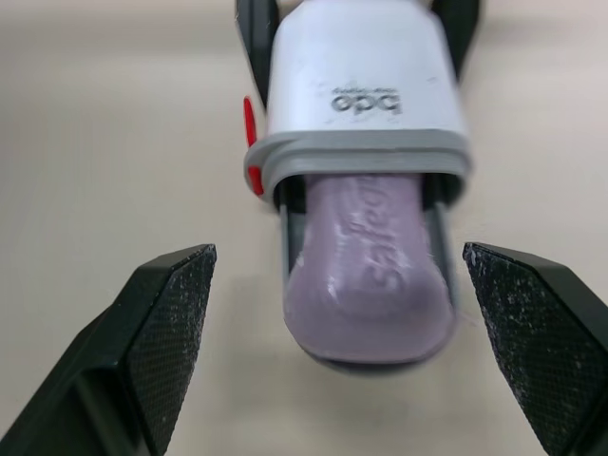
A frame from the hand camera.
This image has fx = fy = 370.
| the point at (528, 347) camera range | 7.3 centimeters |
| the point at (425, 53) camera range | 11.4 centimeters |
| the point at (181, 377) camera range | 7.7 centimeters |
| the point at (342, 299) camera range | 8.6 centimeters |
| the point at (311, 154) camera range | 9.8 centimeters |
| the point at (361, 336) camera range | 8.8 centimeters |
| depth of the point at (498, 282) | 8.4 centimeters |
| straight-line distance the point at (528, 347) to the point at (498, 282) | 1.6 centimeters |
